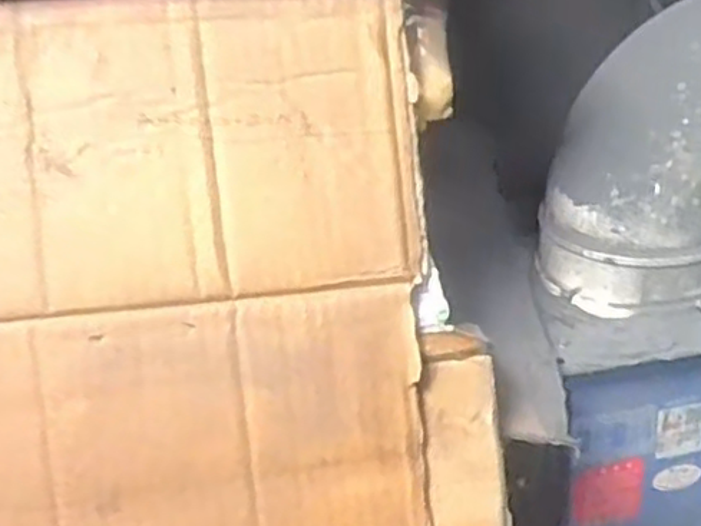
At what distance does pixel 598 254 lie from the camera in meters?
0.62

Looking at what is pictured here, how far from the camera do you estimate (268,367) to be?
1.445 feet

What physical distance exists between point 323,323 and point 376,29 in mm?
156

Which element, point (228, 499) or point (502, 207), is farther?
point (502, 207)

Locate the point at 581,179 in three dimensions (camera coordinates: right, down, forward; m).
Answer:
(0.172, -0.062, 0.627)

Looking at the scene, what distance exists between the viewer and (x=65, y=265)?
1.470ft

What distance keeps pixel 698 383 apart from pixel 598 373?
0.09m

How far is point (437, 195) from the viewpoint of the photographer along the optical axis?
69.2 cm

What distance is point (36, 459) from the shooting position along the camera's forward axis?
437 mm

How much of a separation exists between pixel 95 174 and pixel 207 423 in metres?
0.13

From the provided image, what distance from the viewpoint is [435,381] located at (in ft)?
1.52

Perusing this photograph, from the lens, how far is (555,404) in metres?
0.53

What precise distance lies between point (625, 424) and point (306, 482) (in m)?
0.32

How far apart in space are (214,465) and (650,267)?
0.35 metres

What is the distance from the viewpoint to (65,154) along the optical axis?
0.45m

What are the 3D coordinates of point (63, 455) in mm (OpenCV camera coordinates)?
(-135, 93, 429)

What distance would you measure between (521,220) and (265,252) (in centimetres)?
34.8

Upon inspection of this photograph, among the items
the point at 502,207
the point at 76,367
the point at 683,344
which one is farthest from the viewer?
the point at 502,207

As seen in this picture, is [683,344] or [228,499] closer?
[228,499]

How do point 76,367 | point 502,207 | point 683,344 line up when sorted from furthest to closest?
point 502,207 > point 683,344 > point 76,367

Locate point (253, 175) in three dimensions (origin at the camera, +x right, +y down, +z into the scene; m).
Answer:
(-0.048, -0.044, 0.453)

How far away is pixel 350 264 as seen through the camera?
453 millimetres

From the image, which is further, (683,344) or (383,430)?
(683,344)
